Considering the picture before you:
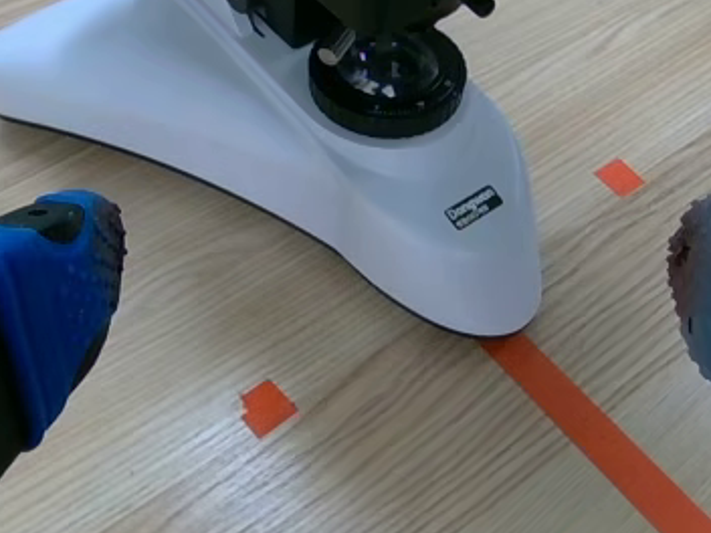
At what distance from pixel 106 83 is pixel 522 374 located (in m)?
0.232

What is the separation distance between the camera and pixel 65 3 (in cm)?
40.4

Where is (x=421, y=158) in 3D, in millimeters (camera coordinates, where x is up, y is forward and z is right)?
(43, 317, 26)

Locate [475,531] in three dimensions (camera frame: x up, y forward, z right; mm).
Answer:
(-99, 302, 45)

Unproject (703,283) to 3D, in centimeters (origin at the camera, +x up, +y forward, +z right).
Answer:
(-0.2, 11.6, 5.0)

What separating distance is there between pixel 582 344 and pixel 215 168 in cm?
18.3

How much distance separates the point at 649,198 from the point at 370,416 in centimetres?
18.6

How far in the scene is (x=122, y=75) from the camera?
368 mm

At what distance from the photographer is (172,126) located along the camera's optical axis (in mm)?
361

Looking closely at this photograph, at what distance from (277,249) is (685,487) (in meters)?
0.199

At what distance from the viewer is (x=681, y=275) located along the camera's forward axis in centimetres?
12.4

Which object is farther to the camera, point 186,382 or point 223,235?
point 223,235

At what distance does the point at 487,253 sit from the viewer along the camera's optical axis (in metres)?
0.323

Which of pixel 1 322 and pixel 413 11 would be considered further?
pixel 413 11

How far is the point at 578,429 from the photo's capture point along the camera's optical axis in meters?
0.328

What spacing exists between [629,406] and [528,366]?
0.143 feet

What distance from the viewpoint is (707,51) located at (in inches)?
18.51

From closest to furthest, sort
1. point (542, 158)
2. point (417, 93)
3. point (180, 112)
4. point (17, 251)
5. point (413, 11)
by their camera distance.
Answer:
point (17, 251), point (413, 11), point (417, 93), point (180, 112), point (542, 158)

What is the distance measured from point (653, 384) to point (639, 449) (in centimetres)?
3.1

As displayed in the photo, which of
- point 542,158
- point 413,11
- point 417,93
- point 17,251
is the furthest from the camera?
point 542,158

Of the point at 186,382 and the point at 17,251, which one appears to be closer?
the point at 17,251

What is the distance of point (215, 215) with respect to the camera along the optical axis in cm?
38.3

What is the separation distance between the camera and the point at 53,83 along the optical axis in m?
0.377
